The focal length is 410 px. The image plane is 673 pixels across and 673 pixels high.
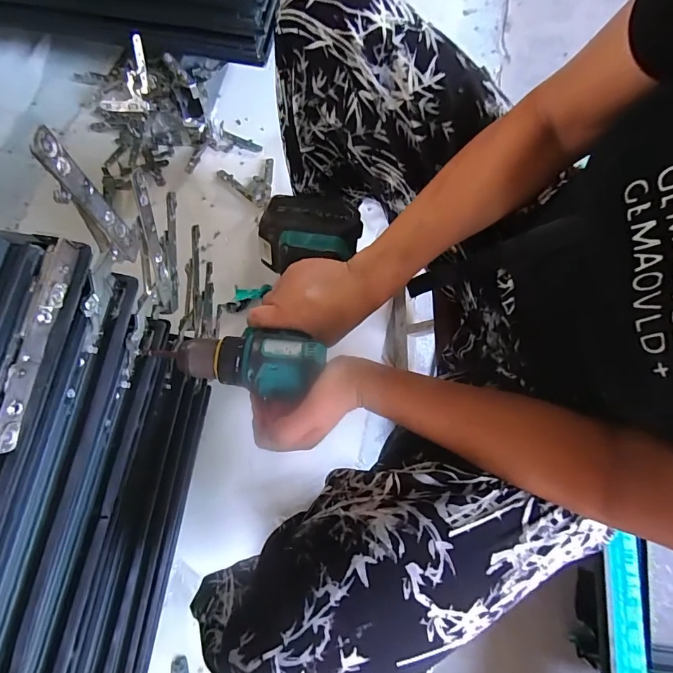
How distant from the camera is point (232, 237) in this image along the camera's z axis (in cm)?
89.1

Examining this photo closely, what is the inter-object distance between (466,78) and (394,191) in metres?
0.127

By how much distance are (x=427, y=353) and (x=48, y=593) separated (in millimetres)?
682

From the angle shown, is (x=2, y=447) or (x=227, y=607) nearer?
(x=2, y=447)

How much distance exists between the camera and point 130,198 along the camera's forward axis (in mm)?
907

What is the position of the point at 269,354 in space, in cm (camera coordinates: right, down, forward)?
(-6.2, 1.7, 36.5)

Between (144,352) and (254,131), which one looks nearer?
(144,352)

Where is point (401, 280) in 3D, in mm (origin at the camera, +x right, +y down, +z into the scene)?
(61, -55, 405)

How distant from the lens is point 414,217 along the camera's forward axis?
0.393m

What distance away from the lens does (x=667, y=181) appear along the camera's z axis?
226 mm

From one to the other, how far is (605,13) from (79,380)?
4.837ft

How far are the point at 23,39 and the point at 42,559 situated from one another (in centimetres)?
127.2

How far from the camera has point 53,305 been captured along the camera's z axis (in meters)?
0.263

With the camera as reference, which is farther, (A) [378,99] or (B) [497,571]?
(A) [378,99]

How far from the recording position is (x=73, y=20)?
0.866m

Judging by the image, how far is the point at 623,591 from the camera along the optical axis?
0.628 meters

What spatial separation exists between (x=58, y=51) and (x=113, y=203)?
48.2cm

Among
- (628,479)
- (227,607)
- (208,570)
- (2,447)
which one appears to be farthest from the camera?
(208,570)

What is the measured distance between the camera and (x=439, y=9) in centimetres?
122.5

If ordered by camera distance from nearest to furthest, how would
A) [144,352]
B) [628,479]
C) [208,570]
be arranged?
1. [628,479]
2. [144,352]
3. [208,570]

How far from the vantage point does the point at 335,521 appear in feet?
1.027

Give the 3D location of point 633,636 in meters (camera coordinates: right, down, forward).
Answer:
(0.407, 0.416, 0.604)

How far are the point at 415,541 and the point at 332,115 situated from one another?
1.417ft
